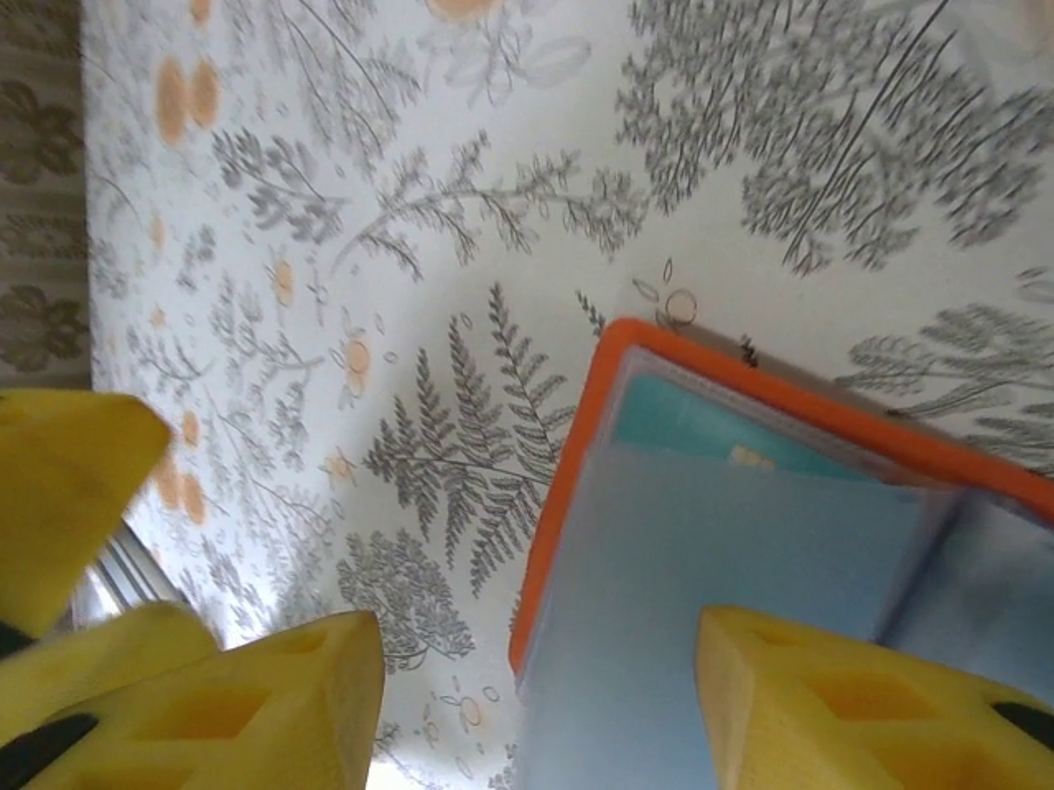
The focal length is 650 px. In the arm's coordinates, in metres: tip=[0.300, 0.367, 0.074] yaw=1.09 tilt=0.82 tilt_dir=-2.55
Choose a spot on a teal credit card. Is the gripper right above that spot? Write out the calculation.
Teal credit card: pixel (664, 415)
Spot straight below the gripper: (704, 555)
Error right in the image ~ -0.012 m
Error up in the image ~ 0.027 m
Image right, in the arm's axes = (cos(yaw), sin(yaw)) = (cos(1.09), sin(1.09)) = (0.462, 0.887)
Image up, in the arm's axes = (-sin(yaw), cos(yaw)) = (-0.887, 0.462)
Move = error right * image right + error up * image up = -0.012 * (0.462, 0.887) + 0.027 * (-0.887, 0.462) = (-0.029, 0.002) m
Goal = tip + move = (0.300, 0.367) + (-0.029, 0.002) = (0.271, 0.369) m
Length of the move = sqrt((-0.029)**2 + 0.002**2) = 0.029 m
Lined up (within 0.02 m)? 0.029 >= 0.02, so no
